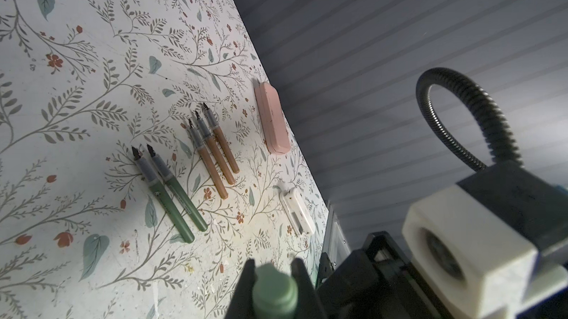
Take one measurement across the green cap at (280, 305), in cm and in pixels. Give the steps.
Real size ≈ 1.3 cm
Opposite edges: (252, 305), (297, 305)
Apparent size = 297 - 252 = 45 px
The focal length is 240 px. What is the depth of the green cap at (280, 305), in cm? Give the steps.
Depth = focal length * real size / apparent size = 240 * 1.3 / 45 = 6.9 cm
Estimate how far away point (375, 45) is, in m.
0.628
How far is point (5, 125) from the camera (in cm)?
18.1
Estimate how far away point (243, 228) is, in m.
0.380
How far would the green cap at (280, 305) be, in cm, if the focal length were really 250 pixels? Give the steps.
Depth = focal length * real size / apparent size = 250 * 1.3 / 45 = 7.2 cm
